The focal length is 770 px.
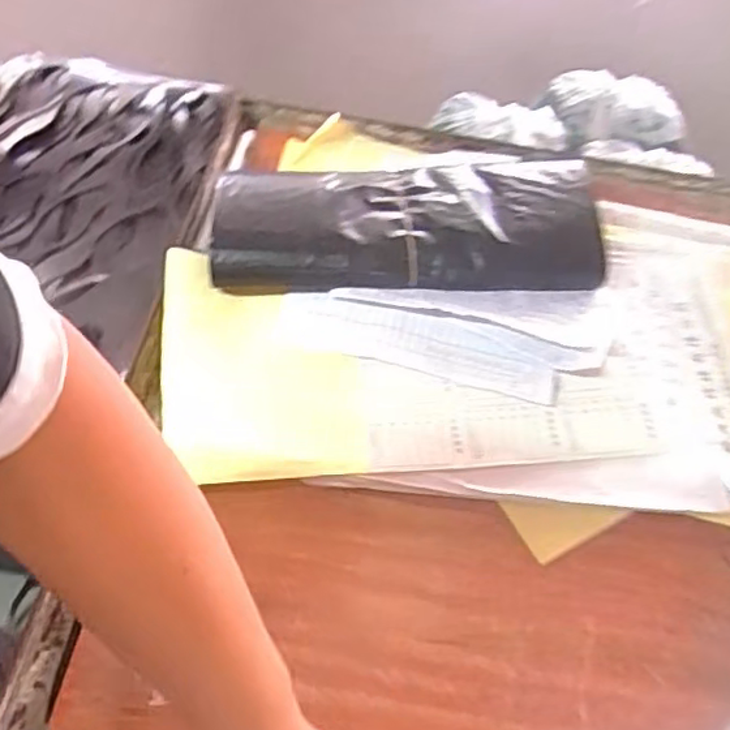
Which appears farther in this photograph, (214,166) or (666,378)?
(214,166)

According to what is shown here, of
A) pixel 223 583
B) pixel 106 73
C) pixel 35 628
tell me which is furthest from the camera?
pixel 106 73

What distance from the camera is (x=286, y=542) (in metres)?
0.506

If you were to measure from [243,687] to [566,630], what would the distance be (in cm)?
23.8

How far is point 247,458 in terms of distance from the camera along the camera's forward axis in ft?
1.704

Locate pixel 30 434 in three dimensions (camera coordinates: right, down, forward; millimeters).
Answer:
(-118, 25, 271)

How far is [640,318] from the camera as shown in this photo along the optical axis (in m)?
0.593

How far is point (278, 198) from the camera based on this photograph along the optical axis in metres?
0.598

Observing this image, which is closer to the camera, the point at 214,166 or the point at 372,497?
the point at 372,497

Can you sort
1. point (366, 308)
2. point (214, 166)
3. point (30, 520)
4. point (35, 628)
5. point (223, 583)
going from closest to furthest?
point (30, 520)
point (223, 583)
point (35, 628)
point (366, 308)
point (214, 166)

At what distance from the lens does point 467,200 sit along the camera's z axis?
1.993 ft

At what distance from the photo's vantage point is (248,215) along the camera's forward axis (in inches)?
22.61

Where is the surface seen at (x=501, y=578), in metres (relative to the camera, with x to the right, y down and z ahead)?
(0.088, 0.138, 0.499)

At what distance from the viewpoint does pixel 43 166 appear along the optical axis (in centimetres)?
137.3

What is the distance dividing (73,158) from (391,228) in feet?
3.289

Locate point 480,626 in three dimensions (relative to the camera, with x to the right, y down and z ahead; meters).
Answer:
(0.073, 0.164, 0.483)

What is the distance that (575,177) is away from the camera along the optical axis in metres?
0.645

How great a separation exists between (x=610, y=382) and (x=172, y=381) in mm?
317

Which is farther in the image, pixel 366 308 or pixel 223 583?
pixel 366 308

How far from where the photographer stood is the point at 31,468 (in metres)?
0.285

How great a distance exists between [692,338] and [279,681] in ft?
1.342

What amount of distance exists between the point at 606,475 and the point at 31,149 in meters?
1.236

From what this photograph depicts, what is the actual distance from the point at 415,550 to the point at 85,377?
283 millimetres
